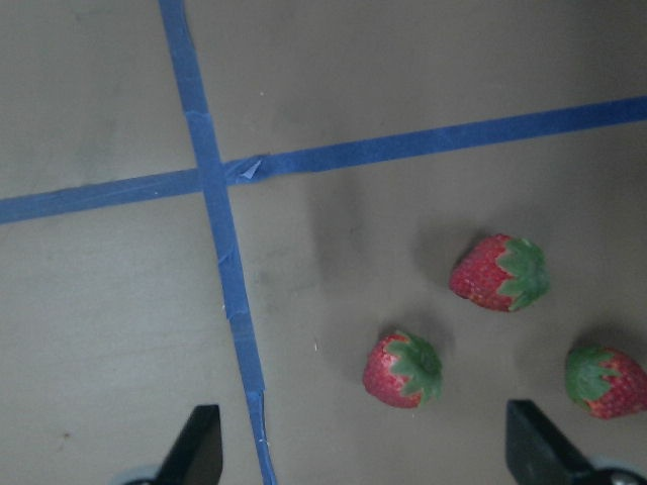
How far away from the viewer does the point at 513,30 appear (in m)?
0.188

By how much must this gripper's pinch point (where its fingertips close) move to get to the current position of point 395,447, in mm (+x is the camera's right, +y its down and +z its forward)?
(23, 43, 73)

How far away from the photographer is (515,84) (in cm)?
19.3

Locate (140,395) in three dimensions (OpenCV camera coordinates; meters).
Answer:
(-0.087, 0.071, 0.220)

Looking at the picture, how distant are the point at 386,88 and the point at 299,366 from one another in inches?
5.10

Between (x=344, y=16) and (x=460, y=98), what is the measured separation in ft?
0.188

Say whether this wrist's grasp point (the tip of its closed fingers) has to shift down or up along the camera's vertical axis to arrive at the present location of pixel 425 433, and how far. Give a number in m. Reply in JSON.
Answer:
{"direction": "down", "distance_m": 0.036}

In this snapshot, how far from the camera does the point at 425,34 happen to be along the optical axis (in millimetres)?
187

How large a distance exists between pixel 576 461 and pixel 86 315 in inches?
7.66

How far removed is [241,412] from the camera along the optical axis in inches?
8.84

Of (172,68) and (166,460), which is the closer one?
(166,460)

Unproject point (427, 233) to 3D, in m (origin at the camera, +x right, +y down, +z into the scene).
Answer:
(0.045, -0.005, 0.207)

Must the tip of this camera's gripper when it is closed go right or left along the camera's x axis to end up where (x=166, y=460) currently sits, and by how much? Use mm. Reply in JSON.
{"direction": "left", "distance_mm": 51}

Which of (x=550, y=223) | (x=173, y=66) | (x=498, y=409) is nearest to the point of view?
(x=173, y=66)

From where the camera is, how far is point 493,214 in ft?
0.677

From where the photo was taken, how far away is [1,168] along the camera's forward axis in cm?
19.3

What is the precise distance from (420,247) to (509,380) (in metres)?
0.082

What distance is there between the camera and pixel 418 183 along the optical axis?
0.661 ft

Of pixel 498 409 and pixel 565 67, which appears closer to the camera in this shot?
pixel 565 67

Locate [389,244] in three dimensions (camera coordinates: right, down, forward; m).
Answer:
(0.029, 0.000, 0.208)

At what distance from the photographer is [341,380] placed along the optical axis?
22.3 centimetres

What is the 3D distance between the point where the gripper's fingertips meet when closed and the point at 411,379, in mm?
40

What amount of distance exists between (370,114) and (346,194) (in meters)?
0.034

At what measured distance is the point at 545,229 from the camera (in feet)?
0.686

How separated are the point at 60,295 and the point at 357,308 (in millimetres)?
132

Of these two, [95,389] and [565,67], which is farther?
[95,389]

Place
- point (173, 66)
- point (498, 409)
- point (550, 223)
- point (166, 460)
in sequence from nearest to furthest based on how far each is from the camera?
point (166, 460)
point (173, 66)
point (550, 223)
point (498, 409)
